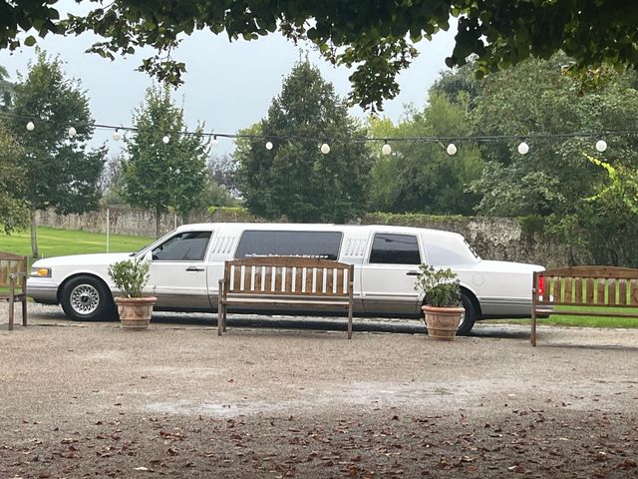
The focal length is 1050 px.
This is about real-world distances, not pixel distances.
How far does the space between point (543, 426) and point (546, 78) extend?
34933 millimetres

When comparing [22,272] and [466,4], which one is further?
[22,272]

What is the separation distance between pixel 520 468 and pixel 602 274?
7.94m

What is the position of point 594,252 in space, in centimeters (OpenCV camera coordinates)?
(1003, 49, 3828)

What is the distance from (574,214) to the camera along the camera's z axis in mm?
38500

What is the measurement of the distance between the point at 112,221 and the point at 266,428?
186 feet

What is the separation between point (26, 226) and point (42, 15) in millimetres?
29152

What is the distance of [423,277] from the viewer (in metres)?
14.9

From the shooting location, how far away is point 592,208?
37375 mm

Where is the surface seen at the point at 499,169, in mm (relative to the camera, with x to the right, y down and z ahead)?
(7436, -2888, 43250)

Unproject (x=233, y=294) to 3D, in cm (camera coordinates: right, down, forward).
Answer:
(-117, 76, 1445)

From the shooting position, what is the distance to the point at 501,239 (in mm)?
41156

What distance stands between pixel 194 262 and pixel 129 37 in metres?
6.19

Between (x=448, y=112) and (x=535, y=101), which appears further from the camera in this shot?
(x=448, y=112)

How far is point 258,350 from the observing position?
12.3 metres

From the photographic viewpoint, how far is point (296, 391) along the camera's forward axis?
9141mm

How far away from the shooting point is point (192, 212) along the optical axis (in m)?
56.2

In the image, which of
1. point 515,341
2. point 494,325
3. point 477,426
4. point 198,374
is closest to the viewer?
point 477,426

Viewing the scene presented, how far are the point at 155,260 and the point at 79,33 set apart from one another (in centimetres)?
656

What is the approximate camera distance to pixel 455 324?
13875 millimetres

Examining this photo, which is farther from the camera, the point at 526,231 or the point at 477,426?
the point at 526,231

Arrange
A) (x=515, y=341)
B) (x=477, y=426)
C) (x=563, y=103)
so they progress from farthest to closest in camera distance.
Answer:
(x=563, y=103)
(x=515, y=341)
(x=477, y=426)

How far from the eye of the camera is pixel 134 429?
7172 millimetres
